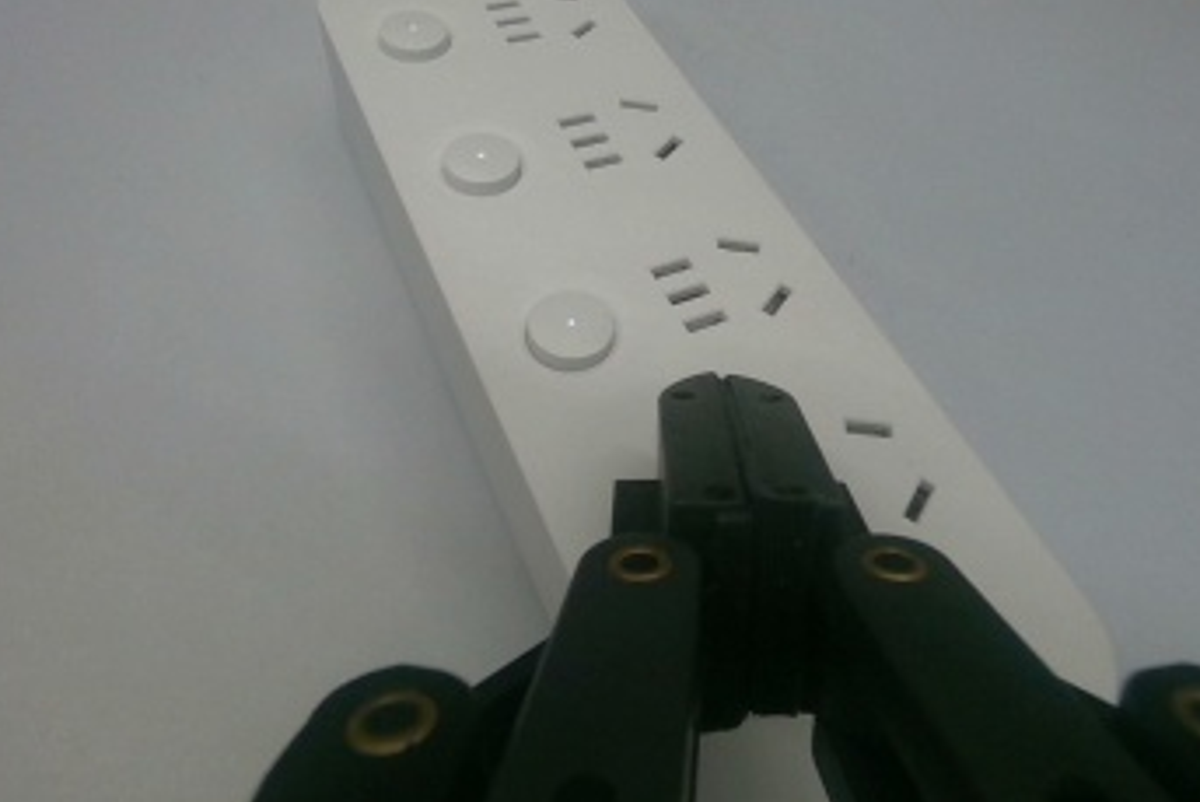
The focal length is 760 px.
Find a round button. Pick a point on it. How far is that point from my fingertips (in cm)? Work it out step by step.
Where the fingertips would meet: pixel (695, 436), depth ≈ 11.2 cm
Round button: pixel (572, 320), depth ≈ 13.1 cm
Ahead = object depth − fingertip depth = 13.1 − 11.2 = 1.9 cm
Right of the fingertips ≈ -2.0 cm
Down from the fingertips ≈ -1.9 cm
Total distance = √(ahead² + right² + down²) = √(1.9² + (-2.0)² + (-1.9)²) = 3.3 cm
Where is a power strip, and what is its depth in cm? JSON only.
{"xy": [613, 264], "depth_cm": 14.1}
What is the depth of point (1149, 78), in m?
0.255
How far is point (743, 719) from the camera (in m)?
0.078
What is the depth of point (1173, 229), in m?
0.213
